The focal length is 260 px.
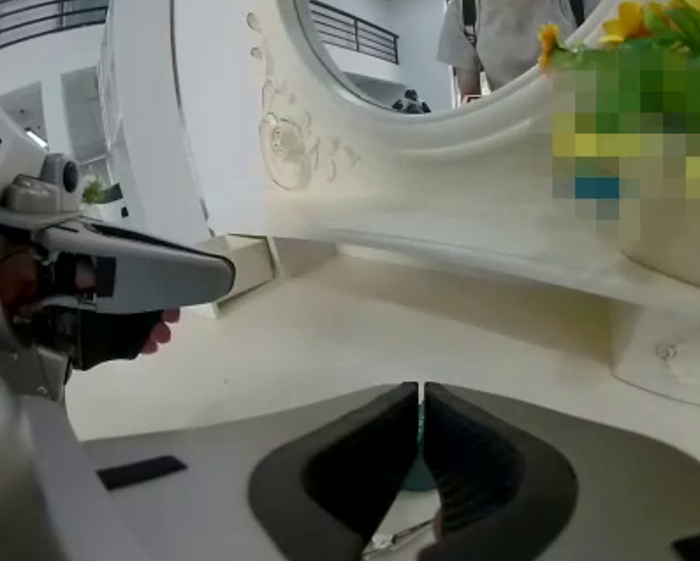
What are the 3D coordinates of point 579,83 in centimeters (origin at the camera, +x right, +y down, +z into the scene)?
(16.2, -14.9, 11.7)

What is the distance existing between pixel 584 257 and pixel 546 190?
108 millimetres

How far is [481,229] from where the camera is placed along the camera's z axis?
0.183 m

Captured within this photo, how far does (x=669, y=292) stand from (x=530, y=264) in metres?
0.078

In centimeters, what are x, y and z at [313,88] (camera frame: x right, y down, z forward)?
(-5.9, -24.2, 30.1)

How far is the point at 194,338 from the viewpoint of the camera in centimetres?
30.4

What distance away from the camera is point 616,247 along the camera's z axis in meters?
0.112

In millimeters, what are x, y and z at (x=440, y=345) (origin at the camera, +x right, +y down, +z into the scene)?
(75, 57, 214)

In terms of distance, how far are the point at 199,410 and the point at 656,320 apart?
13.03 inches

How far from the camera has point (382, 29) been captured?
142.19 inches

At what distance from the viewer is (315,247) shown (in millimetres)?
408

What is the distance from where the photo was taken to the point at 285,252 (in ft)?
1.228

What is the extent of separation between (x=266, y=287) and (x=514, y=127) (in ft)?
1.157

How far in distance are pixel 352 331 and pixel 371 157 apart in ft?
0.680

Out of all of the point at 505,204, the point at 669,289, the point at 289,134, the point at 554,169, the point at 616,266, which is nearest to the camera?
the point at 669,289

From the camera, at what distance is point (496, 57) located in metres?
0.455

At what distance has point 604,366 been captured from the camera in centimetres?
13.7

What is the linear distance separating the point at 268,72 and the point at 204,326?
1.235 feet

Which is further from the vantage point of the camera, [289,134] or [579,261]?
[289,134]

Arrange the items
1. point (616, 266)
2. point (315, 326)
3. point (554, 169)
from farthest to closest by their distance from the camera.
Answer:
1. point (315, 326)
2. point (554, 169)
3. point (616, 266)

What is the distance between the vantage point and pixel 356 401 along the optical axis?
3.88 inches

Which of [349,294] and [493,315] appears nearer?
[493,315]

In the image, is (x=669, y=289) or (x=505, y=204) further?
(x=505, y=204)
